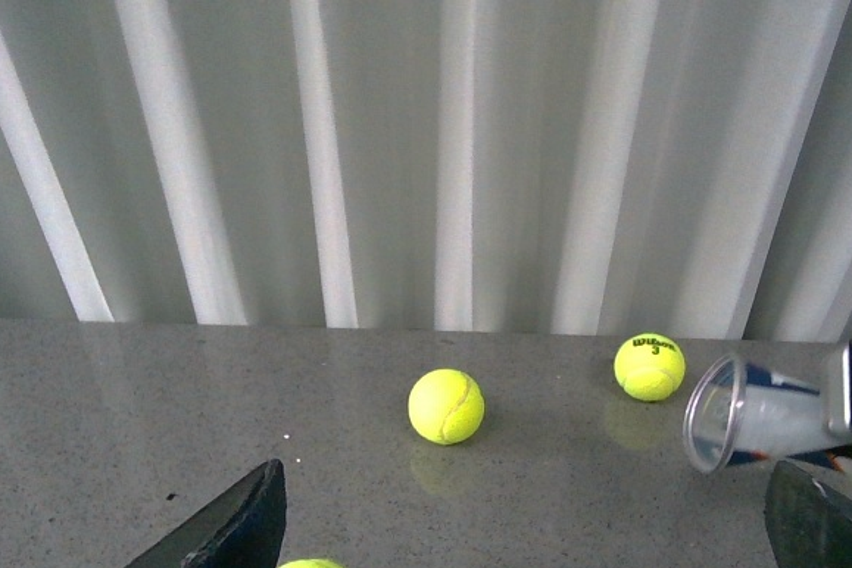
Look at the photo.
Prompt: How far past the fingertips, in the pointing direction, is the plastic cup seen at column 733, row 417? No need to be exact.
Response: 0.19 m

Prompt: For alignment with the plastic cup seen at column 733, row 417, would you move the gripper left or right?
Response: right

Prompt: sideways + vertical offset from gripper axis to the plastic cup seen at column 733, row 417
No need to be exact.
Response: right: 0.14 m, down: 0.12 m

